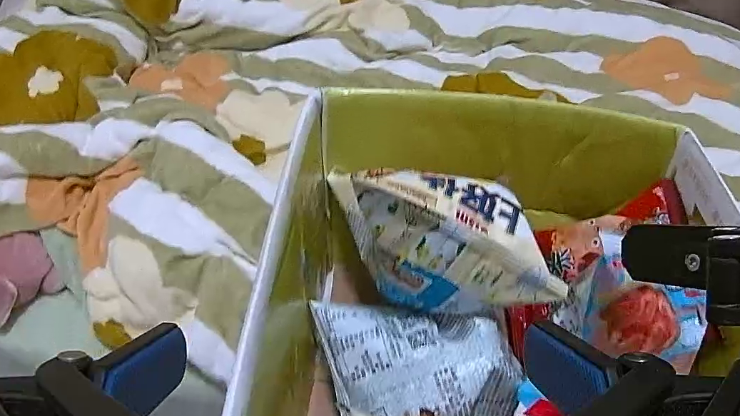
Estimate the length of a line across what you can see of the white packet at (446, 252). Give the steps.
Actual size ≈ 6.7 cm
Endpoints: (444, 311), (450, 176)
Apparent size = √((450 − 444)² + (311 − 176)²) = 135 px
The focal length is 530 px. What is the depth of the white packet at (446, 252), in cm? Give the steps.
Distance from the camera = focal length × actual size ÷ apparent size = 530 × 6.7 ÷ 135 = 26.3 cm
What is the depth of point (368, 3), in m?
0.993
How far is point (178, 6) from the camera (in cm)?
94.9
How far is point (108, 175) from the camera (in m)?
0.668
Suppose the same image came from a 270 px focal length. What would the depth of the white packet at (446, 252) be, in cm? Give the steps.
Distance from the camera = focal length × actual size ÷ apparent size = 270 × 6.7 ÷ 135 = 13.4 cm
